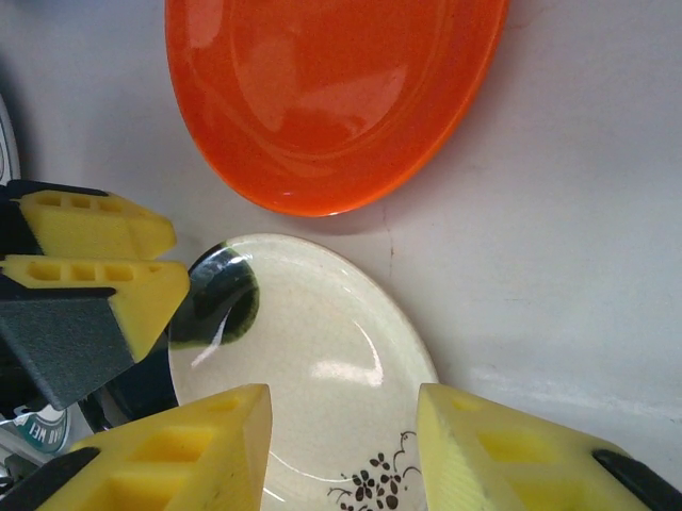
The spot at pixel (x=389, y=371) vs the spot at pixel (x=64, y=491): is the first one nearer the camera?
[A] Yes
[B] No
B
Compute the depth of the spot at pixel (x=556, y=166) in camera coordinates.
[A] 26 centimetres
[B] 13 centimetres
B
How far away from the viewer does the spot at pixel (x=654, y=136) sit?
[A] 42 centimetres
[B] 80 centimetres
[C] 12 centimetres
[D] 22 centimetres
C
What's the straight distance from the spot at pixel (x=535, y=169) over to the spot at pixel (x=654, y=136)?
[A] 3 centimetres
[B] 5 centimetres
A
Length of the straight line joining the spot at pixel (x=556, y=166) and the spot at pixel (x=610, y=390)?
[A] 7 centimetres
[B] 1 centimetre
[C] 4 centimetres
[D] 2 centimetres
A
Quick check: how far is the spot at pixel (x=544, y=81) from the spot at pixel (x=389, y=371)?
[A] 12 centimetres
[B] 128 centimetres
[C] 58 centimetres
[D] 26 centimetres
A
